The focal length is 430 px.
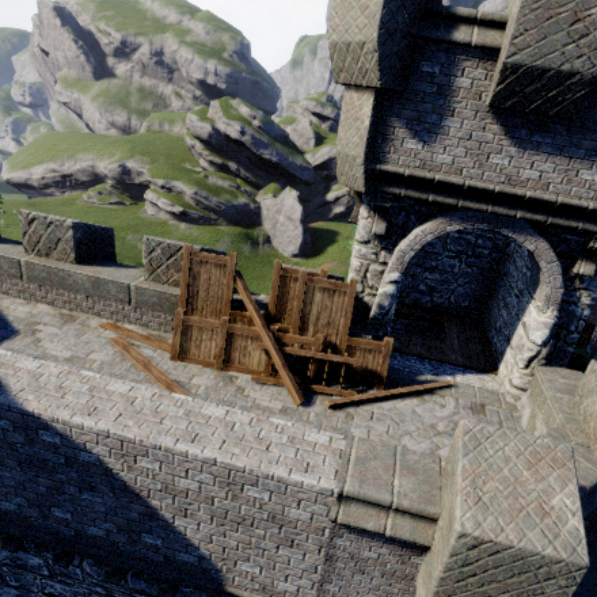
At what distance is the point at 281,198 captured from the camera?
198 ft

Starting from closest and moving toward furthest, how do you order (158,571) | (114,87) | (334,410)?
(158,571) < (334,410) < (114,87)

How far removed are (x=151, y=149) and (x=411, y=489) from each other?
228 feet

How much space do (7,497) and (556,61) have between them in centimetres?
1053

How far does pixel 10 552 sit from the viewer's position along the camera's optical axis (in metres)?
8.61

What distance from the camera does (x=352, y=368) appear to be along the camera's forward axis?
29.6 ft

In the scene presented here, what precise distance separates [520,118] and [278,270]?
5.11 metres

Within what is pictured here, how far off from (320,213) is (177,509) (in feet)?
206

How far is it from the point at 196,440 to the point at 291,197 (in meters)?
55.6

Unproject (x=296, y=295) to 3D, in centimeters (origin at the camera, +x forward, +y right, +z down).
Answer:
(879, -1, -7)

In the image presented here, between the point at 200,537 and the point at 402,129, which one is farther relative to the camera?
the point at 402,129

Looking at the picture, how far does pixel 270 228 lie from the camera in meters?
61.5

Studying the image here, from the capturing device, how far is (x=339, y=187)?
2534 inches

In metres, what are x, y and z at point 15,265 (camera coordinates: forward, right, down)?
(10.50, -6.38, -0.76)

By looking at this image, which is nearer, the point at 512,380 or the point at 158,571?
the point at 158,571

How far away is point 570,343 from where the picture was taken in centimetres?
853

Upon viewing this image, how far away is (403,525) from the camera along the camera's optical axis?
5.28 m

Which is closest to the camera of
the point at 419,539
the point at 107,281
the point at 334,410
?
the point at 419,539

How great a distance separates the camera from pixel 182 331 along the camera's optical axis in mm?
9151

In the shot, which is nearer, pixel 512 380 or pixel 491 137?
pixel 491 137

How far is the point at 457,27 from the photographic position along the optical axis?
6.69 m

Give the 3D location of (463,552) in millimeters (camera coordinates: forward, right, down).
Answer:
(4436, 1752, 2689)

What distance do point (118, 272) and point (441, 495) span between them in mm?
8384
